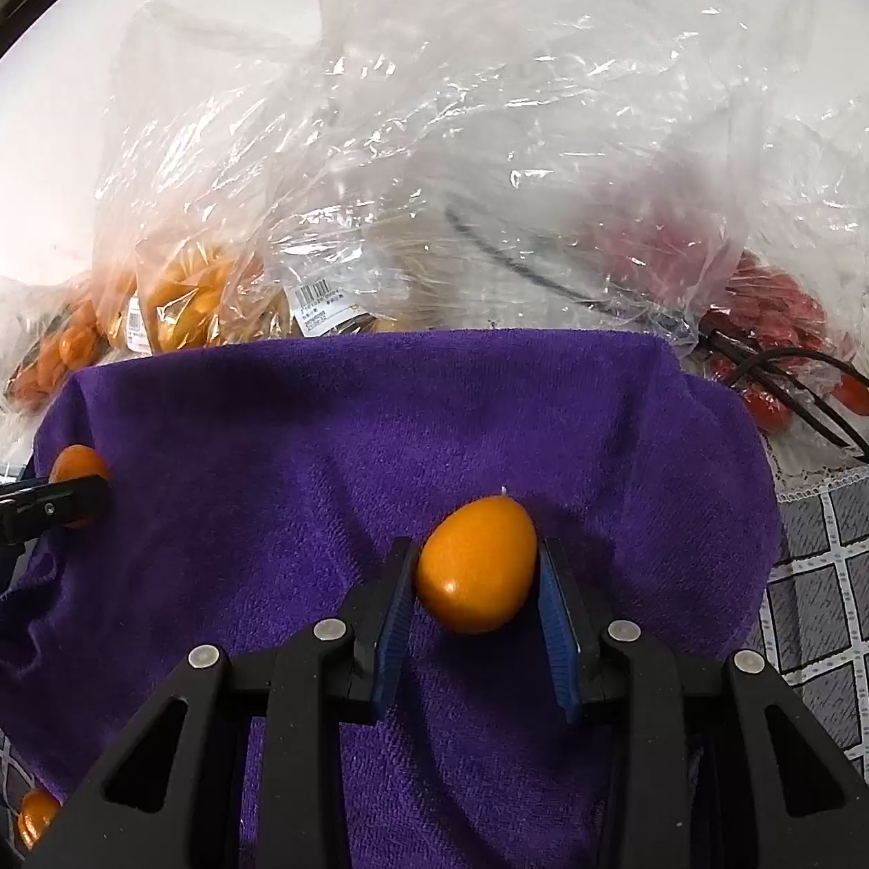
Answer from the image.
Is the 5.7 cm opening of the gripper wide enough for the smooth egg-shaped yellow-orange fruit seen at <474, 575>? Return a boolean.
true

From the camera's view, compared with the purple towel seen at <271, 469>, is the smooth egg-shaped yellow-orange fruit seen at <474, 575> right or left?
right

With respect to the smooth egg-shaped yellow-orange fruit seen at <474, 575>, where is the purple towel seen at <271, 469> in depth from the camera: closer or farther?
farther

